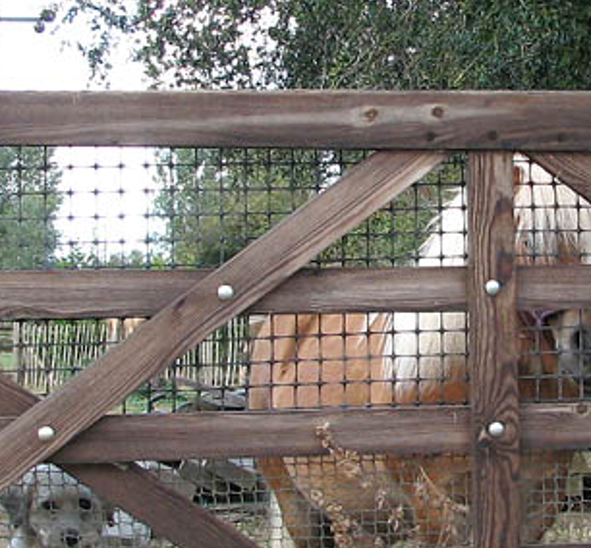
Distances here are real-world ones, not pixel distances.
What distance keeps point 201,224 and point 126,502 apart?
3.23 ft

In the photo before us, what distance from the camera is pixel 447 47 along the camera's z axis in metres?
10.7

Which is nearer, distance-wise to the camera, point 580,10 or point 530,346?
point 530,346

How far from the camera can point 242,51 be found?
12.2m

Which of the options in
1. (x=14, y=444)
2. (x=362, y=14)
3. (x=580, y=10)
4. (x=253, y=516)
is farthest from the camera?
(x=362, y=14)

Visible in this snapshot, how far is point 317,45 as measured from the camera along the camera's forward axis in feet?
39.3

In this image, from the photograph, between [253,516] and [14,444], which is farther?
[253,516]

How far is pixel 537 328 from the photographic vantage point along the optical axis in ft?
11.9

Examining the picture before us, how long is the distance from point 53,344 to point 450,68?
7.69m

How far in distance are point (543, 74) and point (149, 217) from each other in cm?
724

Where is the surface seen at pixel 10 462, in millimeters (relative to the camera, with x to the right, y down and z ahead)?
(-788, 523, 3174)

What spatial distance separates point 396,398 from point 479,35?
6.66 meters

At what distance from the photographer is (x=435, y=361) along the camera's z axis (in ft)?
13.2

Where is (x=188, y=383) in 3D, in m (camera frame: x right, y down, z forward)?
(-0.40, 0.41, 4.26)

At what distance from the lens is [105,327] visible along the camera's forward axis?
409cm

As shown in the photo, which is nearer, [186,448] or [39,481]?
[186,448]

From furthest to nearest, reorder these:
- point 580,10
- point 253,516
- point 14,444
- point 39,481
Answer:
point 580,10
point 253,516
point 39,481
point 14,444

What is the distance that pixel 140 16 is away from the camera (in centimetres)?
1198

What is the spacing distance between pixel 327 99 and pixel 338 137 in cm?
12

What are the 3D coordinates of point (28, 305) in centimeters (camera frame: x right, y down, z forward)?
(-75, 9, 326)

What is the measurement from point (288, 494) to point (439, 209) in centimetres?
182

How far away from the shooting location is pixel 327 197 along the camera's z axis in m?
3.34

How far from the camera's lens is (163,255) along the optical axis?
3.76 metres
